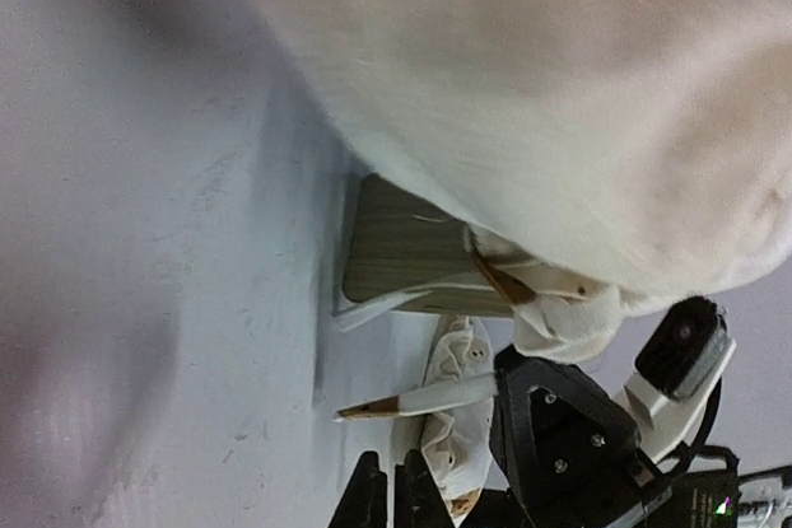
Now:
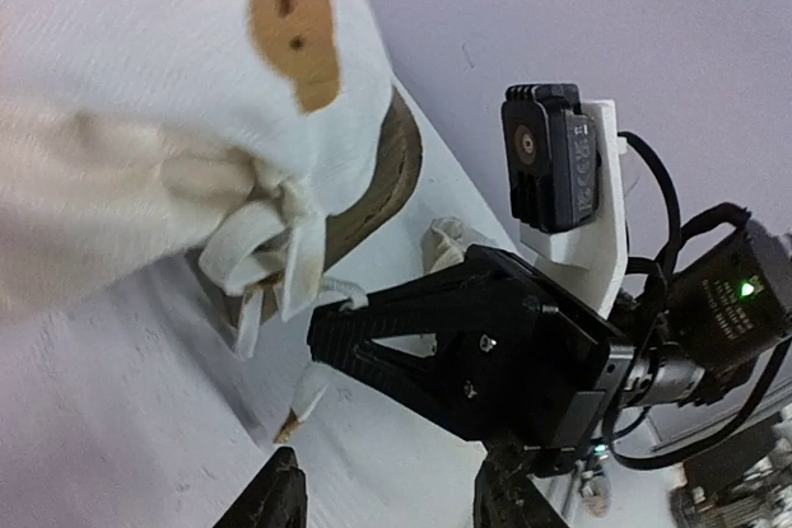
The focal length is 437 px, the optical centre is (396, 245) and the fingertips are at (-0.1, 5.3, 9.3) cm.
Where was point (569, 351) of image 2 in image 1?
[630, 477]
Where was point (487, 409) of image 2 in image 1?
[561, 488]
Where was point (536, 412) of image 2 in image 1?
[594, 505]
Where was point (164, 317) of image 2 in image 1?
[311, 240]
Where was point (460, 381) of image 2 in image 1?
[551, 457]
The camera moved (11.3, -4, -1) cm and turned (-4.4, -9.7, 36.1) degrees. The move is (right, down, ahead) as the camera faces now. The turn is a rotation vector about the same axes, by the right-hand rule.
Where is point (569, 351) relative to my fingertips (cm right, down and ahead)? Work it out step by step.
Match in image 1: (630, 477)
Lens distortion: too large to triangulate
Estimated depth ≈ 14.8 cm
Right of the camera ≈ 6.3 cm
Down from the camera ≈ 3.9 cm
From the fingertips = (right, down, depth) - fingertips = (6.3, 3.9, 14.8) - (-0.1, 5.3, 9.3) = (6.4, -1.4, 5.5) cm
Would the fingertips close on that exact spot? no
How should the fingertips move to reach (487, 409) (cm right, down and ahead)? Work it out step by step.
Match in image 1: (561, 488)
Lens distortion: too large to triangulate
Estimated depth ≈ 16.1 cm
Right of the camera ≈ 3.5 cm
Down from the camera ≈ 6.4 cm
From the fingertips = (right, down, depth) - fingertips = (3.5, 6.4, 16.1) - (-0.1, 5.3, 9.3) = (3.6, 1.1, 6.8) cm
Would the fingertips close on that exact spot? no
